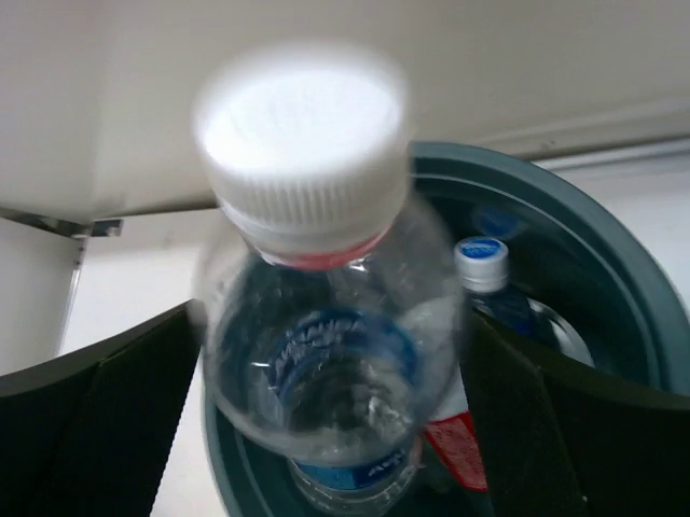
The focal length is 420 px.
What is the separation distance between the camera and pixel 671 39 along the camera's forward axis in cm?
26.4

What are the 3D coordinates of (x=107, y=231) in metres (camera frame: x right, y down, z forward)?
(-0.465, -0.066, 0.817)

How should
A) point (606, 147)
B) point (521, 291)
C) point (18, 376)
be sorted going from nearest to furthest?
point (18, 376) → point (521, 291) → point (606, 147)

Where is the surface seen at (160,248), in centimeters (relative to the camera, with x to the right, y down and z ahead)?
(-31.5, -2.8, 71.5)

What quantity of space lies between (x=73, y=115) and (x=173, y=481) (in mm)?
479

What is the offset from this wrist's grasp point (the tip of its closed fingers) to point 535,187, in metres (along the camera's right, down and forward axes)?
(0.085, -0.049, 0.025)

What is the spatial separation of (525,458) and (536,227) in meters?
0.14

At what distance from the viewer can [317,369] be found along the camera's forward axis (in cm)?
13.9

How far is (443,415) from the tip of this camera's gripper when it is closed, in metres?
0.10

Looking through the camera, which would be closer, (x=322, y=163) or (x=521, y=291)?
(x=322, y=163)

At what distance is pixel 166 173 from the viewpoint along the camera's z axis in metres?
0.57

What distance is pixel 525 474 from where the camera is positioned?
0.09 meters

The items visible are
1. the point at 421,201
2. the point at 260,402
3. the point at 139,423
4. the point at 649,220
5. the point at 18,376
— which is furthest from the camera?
the point at 649,220

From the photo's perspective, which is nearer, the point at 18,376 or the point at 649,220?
the point at 18,376

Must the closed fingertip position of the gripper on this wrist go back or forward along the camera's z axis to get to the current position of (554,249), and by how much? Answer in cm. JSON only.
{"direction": "forward", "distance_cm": 5.6}

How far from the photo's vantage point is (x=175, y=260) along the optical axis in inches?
26.94

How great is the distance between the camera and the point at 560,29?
0.862ft

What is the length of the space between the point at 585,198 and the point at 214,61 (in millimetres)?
288

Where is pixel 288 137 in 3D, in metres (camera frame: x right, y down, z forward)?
(-0.012, -0.027, 0.090)

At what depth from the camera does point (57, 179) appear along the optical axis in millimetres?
631

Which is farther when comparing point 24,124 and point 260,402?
point 24,124

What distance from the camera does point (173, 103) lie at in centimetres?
39.2

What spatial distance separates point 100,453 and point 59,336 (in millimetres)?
911

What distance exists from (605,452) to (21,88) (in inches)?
20.23

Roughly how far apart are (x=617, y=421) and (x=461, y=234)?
214 mm

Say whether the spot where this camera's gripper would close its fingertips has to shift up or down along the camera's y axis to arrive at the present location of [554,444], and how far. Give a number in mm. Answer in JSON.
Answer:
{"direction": "down", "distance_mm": 18}

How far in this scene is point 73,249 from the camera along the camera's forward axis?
0.91 meters
